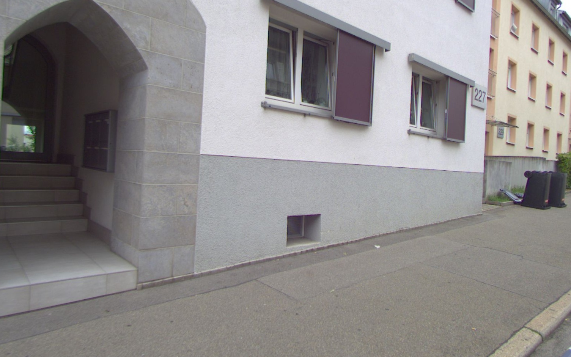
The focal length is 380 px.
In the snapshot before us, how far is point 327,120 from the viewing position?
5.47 meters

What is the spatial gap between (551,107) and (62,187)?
2610 cm

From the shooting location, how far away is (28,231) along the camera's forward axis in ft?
15.9

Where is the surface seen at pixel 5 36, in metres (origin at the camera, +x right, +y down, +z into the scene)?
(-2.19, -1.07, 2.87)

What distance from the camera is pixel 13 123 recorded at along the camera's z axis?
10.6 meters

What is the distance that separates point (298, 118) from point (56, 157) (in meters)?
4.88

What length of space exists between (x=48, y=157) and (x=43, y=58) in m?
1.79

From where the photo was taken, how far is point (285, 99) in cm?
524

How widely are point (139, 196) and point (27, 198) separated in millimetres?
2708

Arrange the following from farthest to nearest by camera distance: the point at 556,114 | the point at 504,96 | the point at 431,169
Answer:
the point at 556,114 > the point at 504,96 > the point at 431,169

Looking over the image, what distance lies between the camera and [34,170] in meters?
5.80

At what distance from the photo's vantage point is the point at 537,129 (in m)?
21.2

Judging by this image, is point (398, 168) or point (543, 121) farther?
point (543, 121)

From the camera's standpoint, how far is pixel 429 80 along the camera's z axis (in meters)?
8.07

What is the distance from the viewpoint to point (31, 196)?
5.30m

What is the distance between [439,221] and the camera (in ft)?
25.3

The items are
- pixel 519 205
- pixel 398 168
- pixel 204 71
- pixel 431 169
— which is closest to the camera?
pixel 204 71

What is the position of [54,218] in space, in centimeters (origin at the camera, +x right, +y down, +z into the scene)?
(-322, 53, 521)

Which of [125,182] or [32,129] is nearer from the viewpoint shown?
[125,182]

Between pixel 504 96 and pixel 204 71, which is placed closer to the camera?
pixel 204 71

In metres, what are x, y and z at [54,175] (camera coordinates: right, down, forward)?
(-3.68, -0.04, 5.93)

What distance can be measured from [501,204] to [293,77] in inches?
325

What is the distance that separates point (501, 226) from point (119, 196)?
720cm
